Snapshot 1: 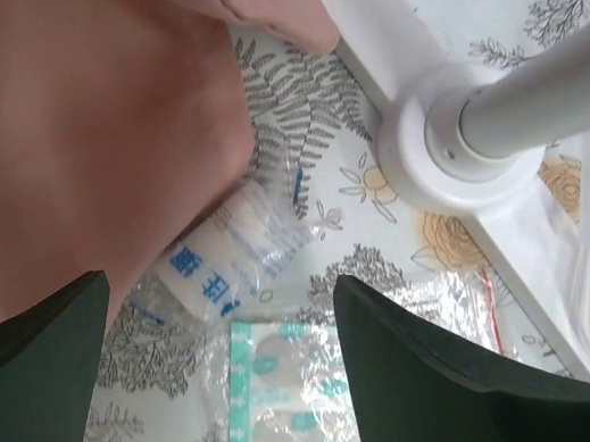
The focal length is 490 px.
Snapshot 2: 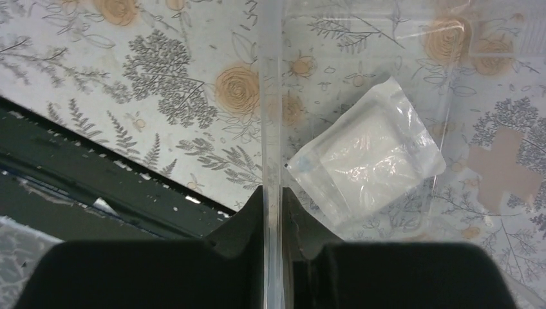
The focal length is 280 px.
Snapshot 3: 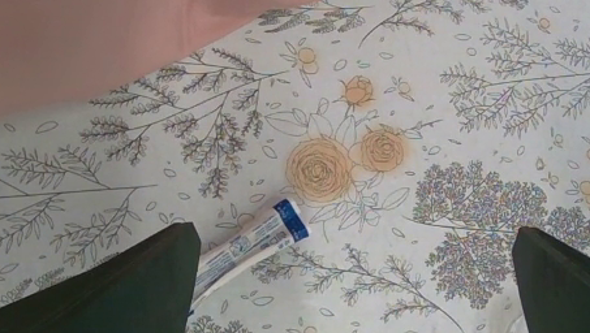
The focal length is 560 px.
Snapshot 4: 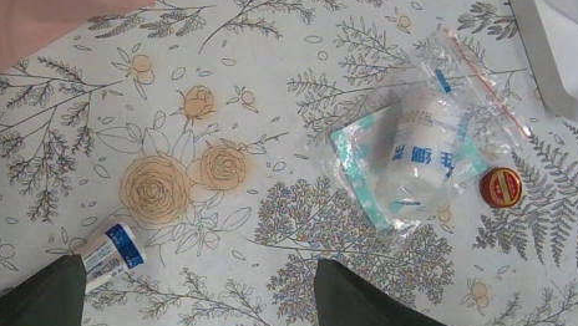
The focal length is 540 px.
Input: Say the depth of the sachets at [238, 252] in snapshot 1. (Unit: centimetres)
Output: 18.1
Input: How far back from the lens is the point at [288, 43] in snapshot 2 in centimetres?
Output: 21.3
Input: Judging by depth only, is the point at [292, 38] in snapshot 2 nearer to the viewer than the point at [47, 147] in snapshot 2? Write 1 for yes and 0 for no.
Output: 1
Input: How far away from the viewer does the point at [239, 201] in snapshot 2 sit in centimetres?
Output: 27.8
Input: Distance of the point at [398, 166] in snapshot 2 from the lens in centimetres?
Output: 22.4
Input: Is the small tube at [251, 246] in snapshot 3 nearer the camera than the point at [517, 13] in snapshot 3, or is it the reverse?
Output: small tube at [251, 246] in snapshot 3
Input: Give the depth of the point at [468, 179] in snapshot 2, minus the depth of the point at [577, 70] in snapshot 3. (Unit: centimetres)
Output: -9.3
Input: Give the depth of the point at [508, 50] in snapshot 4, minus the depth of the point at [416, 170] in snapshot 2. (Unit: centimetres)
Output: 15.8
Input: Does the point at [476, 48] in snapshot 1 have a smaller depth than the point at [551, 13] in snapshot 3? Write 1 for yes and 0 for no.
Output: 1
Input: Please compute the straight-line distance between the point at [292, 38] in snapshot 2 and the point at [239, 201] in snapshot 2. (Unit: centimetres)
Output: 15.7
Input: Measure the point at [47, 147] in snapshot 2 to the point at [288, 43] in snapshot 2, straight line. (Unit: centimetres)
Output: 23.0
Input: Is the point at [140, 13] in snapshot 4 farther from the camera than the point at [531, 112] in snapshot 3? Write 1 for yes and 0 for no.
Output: 0
